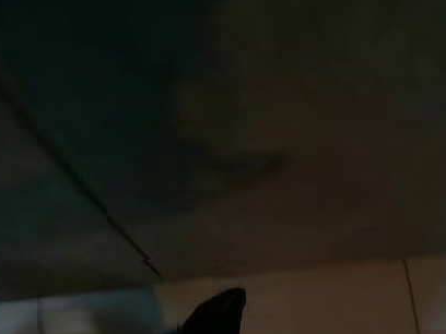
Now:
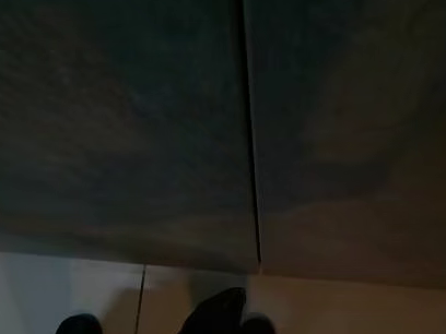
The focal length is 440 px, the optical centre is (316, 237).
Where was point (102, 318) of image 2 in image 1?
out of view
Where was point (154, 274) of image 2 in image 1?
[50, 308]
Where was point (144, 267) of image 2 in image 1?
[38, 302]
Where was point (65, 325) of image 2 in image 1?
out of view
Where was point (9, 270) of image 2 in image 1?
out of view
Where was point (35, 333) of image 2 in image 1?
out of view
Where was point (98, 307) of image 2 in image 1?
out of view
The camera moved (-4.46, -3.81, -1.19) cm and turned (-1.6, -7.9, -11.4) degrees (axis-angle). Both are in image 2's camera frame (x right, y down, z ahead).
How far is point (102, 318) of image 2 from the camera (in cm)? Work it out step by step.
In image 1: out of view, so can't triangulate
Depth by eye ≈ 65.2 cm
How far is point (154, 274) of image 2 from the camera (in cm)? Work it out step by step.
In image 1: (50, 308)
Lens distortion: small
Corrected for the turn = (50, 308) rotated by (1.6, 7.9, 11.4) degrees = (120, 247)
Shift in x = 120 - 154 = -34 px
Pixels from centre = 120 - 316 = -196 px
Depth = (focal length × move right - pixels from centre × move ahead) / shift = (440 × (-4.46) - (-196) × (-1.19)) / (-34) = (-1962.4 - 233.24) / (-34) = -2195.64 / (-34) = 64.6 cm
